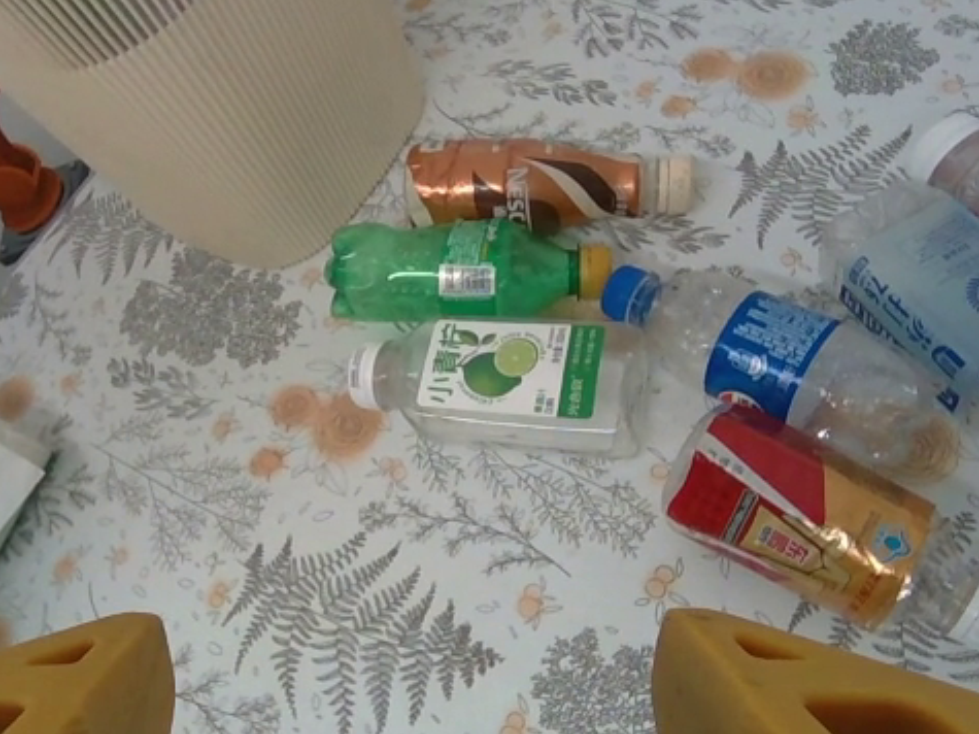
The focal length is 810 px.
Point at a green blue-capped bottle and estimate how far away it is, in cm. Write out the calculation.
Position in the image: (458, 271)
Endpoints: (326, 274), (610, 264)
Span in the image = √((610 - 326)² + (274 - 264)²) = 284 px
Real span ≈ 16.1 cm
Depth = focal length · real span / span in the image = 810 · 16.1 / 284 = 45.9 cm
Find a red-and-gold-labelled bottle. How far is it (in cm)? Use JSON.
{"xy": [798, 524], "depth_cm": 32.0}
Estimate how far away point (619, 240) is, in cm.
48.3
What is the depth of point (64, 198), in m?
0.77
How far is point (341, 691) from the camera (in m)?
0.41
